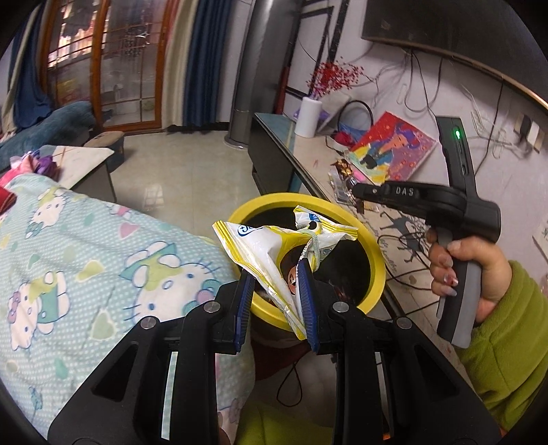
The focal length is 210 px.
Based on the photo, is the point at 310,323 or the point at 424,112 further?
the point at 424,112

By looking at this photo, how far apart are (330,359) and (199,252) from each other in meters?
0.703

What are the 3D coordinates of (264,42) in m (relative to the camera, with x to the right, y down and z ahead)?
(-0.069, -1.354, 1.205)

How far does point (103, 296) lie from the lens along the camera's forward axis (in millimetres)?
142

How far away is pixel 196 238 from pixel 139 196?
1102 mm

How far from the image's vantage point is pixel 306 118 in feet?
3.038

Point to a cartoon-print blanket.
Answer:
[86, 253]

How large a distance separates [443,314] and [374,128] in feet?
2.808

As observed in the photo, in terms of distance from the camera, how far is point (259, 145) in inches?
44.64

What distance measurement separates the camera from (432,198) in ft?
0.445

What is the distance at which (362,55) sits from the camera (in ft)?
2.587

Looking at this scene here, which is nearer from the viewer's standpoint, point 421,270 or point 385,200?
point 385,200

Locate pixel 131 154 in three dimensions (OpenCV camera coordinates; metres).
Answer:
(-1.195, -0.535, 1.413)

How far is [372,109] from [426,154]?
1.247ft

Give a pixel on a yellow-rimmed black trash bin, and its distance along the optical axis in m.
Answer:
[373,246], 0.350 m

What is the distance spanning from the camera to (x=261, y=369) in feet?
1.286

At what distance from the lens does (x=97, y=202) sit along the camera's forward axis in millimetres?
223

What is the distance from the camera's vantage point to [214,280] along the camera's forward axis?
0.195 meters

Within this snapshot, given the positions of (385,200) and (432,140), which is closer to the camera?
(385,200)
